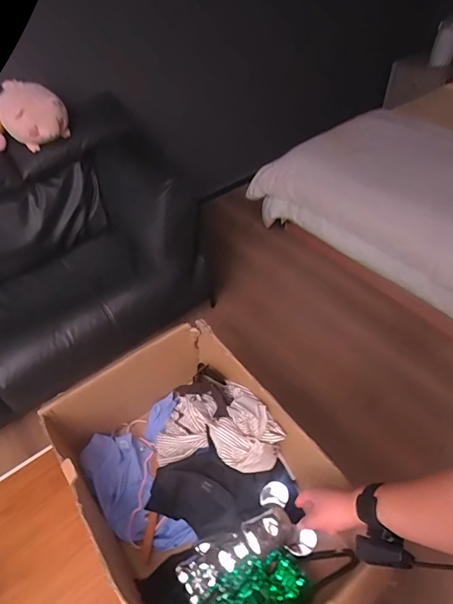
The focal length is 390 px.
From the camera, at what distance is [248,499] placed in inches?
32.57

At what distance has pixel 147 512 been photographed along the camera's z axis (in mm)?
860

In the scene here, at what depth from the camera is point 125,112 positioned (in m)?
1.75

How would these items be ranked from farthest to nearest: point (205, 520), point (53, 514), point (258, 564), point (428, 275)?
point (428, 275) → point (53, 514) → point (205, 520) → point (258, 564)

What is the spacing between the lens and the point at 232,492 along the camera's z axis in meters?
0.83

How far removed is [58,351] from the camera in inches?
58.17

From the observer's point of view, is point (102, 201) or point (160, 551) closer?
point (160, 551)

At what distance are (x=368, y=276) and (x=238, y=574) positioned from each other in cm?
159.7

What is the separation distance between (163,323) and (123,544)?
1.17m

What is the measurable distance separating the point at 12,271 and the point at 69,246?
0.27 meters

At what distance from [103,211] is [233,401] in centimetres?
129.1

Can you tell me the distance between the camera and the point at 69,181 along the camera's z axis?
176.1 centimetres

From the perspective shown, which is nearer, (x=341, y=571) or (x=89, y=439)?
(x=341, y=571)

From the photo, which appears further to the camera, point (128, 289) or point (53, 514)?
point (128, 289)

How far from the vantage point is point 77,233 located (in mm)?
1822

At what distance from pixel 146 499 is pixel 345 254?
165.5 centimetres

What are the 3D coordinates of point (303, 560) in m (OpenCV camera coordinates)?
(0.157, 0.529, 0.777)

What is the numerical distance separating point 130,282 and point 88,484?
101.4 centimetres

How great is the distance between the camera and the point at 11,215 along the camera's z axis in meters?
1.68

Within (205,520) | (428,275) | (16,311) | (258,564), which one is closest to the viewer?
(258,564)

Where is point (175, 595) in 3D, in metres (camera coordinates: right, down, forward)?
(-0.104, 0.595, 0.764)

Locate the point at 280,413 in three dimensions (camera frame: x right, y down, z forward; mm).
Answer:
(112, 233, 802)

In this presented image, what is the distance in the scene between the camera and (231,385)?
924 mm
